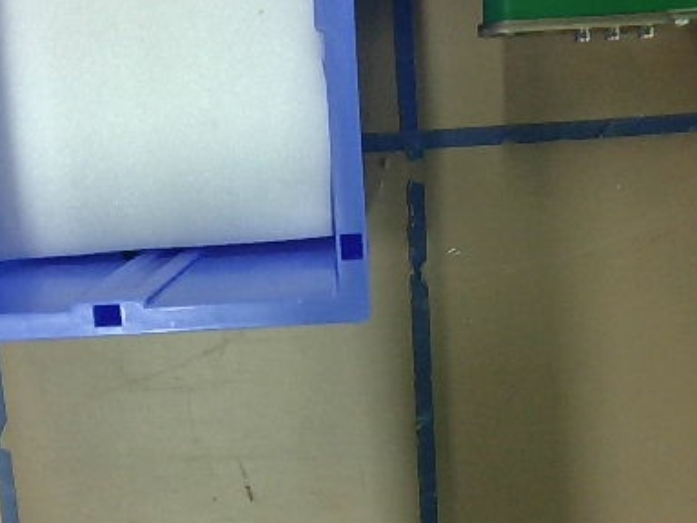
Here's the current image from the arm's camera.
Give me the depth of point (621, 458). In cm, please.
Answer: approx. 47.5 centimeters
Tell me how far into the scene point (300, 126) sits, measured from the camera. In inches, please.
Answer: approx. 16.3 inches
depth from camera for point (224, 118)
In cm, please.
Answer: approx. 41.4 centimeters
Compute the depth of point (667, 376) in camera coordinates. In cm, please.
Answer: approx. 46.7 centimeters
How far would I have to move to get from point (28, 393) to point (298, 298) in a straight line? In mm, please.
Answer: approx. 226 millimeters
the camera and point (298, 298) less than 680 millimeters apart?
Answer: yes
